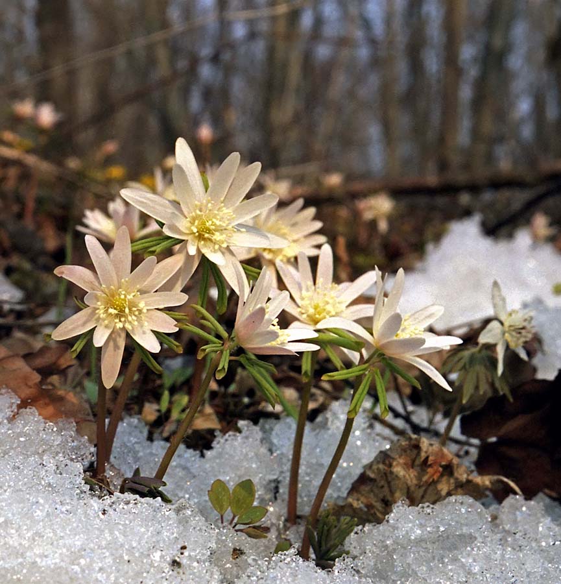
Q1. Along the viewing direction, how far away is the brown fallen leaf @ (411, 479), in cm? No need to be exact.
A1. 24 centimetres

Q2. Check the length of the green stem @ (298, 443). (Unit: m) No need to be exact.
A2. 0.04 metres

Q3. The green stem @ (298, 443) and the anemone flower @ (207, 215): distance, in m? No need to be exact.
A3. 0.06 metres

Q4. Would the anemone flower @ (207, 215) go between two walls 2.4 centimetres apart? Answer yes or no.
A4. no

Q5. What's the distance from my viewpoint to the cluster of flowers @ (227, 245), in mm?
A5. 225 millimetres

